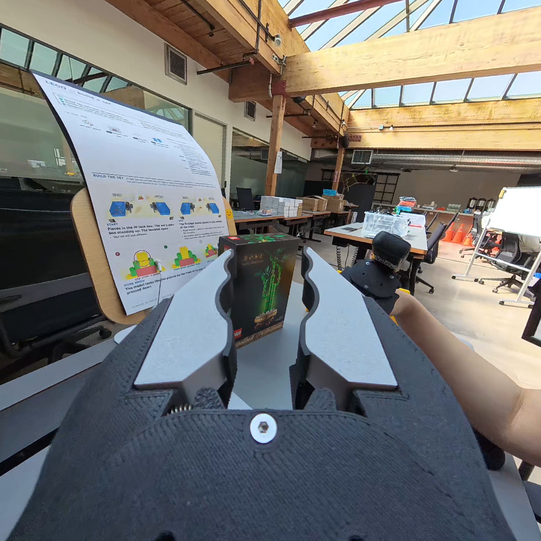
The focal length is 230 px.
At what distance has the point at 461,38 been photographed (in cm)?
304.2

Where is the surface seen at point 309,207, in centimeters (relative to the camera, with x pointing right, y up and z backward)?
(84.9, 137.7, -494.1)

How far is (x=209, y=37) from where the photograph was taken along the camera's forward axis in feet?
12.622

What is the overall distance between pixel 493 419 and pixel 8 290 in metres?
1.456

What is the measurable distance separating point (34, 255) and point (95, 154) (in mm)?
851

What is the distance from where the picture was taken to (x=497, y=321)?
2.534 meters

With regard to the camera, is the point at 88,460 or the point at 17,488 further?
the point at 17,488

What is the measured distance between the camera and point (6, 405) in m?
0.358

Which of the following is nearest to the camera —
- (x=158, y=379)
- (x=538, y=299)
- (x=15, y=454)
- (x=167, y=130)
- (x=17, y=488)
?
(x=158, y=379)

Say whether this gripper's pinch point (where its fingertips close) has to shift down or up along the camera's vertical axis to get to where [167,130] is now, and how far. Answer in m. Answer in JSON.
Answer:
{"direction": "up", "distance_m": 0.306}

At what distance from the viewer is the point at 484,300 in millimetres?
3074

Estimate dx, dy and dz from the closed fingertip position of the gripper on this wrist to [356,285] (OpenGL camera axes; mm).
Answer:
(136, -38, -202)

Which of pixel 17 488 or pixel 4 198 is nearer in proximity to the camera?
pixel 17 488

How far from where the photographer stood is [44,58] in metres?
2.758

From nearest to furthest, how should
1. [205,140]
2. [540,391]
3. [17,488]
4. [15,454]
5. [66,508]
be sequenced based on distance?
[66,508]
[17,488]
[15,454]
[540,391]
[205,140]

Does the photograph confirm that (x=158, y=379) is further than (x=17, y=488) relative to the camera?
No

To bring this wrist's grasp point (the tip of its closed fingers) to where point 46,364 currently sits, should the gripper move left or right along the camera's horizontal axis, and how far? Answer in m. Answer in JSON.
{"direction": "left", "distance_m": 1.297}

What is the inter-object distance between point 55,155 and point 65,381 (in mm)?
3998

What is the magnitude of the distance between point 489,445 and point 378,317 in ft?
1.630

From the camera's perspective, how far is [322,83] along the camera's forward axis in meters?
3.987

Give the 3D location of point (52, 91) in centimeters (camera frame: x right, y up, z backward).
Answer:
(-35.2, 29.0, -36.7)

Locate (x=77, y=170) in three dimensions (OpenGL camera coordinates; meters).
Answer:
(-2.773, 1.440, -3.254)

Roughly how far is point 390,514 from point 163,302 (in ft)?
0.289

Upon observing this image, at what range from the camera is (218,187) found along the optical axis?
22.15 inches

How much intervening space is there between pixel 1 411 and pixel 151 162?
18.52 inches

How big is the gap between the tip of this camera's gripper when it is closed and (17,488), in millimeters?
422

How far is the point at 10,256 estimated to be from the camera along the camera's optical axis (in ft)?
2.730
